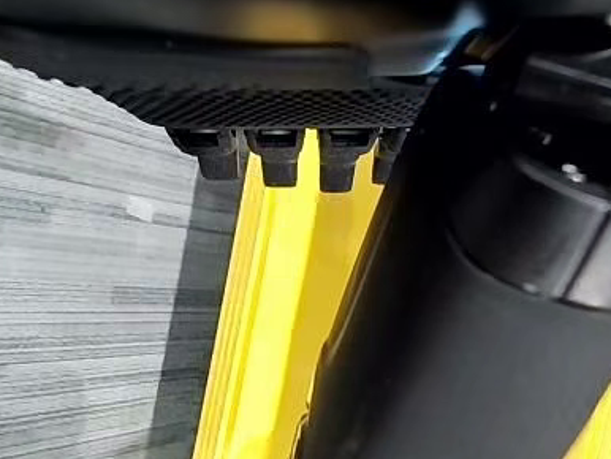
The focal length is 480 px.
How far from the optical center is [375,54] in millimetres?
61

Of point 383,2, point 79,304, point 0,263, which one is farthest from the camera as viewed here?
point 79,304

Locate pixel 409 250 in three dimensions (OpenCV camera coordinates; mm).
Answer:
(15, 3, 67)

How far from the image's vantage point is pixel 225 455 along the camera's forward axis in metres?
0.607

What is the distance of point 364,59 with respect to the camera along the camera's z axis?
0.207 ft

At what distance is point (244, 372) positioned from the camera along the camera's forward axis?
0.607 metres

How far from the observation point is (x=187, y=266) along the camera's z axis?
76.0 centimetres

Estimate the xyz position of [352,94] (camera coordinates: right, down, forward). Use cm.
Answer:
(0.9, -2.4, 8.6)

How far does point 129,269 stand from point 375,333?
2.220ft

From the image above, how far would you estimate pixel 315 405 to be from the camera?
0.085m

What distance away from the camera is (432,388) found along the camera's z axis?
0.227ft

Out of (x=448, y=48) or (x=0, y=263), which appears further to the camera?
(x=0, y=263)

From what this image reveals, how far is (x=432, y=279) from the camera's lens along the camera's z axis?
0.212 feet

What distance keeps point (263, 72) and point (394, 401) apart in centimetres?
5.2

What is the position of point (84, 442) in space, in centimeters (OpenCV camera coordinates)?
(-30.9, 29.8, 68.8)

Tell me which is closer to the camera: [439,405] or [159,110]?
[439,405]

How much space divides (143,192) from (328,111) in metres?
0.641

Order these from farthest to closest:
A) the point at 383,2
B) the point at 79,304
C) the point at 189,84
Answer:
the point at 79,304 > the point at 189,84 > the point at 383,2

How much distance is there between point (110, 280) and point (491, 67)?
2.261 ft

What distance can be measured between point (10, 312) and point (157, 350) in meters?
0.216

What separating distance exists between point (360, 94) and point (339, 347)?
0.045 metres

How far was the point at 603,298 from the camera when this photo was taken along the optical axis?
0.060 m
